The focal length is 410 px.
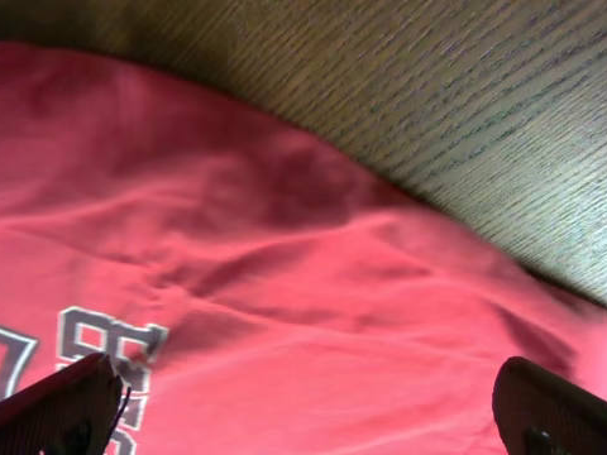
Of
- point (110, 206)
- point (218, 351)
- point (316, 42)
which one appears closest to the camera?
point (316, 42)

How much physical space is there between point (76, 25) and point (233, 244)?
0.310ft

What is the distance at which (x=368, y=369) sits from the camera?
19.4cm

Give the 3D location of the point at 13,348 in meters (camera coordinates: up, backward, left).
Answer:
(-0.059, -0.200, 0.143)

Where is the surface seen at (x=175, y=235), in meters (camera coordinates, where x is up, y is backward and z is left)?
(-0.003, -0.167, 0.052)

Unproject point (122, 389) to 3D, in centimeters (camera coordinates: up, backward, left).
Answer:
(-8.0, -20.2, 8.9)

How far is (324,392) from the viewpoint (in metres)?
0.20

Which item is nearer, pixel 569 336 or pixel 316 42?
pixel 316 42

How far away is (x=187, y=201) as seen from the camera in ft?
0.53

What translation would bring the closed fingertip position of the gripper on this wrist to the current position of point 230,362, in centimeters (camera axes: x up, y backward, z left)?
(-2.9, -9.9, 3.4)

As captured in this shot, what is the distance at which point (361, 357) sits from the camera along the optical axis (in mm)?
190

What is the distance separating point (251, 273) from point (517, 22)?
0.434 ft

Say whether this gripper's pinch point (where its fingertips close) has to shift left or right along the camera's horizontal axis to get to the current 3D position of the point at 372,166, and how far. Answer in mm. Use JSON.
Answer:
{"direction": "right", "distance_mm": 26}

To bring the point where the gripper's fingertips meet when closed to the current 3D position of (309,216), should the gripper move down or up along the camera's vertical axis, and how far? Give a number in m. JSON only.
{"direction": "up", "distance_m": 0.039}

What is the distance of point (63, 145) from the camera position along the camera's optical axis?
0.506ft

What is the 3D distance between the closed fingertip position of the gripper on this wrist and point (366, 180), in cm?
8.3

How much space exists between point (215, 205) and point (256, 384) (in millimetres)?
95

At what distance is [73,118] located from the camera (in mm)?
149

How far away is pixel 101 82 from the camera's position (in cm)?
14.4

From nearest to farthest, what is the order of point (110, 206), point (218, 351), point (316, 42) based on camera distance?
point (316, 42) → point (110, 206) → point (218, 351)

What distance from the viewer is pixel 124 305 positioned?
185 millimetres

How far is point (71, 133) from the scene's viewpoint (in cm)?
15.2

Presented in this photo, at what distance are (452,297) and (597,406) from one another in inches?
4.17

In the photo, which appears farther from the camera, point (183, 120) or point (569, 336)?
point (569, 336)

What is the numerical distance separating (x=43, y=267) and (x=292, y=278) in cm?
11.0

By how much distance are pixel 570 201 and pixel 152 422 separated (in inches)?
8.77

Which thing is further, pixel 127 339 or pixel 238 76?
pixel 127 339
